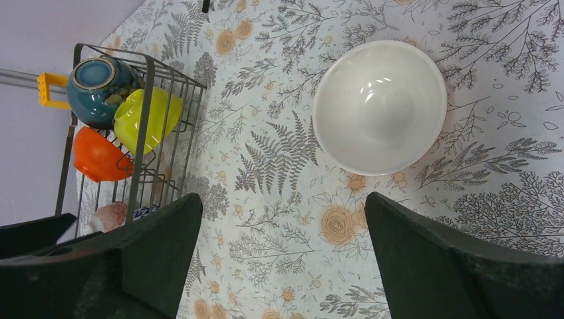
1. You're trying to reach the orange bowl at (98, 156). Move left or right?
left
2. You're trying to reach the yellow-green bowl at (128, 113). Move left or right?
left
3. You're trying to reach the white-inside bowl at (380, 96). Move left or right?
right
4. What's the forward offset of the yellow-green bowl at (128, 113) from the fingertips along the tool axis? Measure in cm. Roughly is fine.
23 cm
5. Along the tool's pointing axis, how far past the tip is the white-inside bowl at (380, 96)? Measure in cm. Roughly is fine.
16 cm
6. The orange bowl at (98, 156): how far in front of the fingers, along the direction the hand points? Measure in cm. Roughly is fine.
22 cm
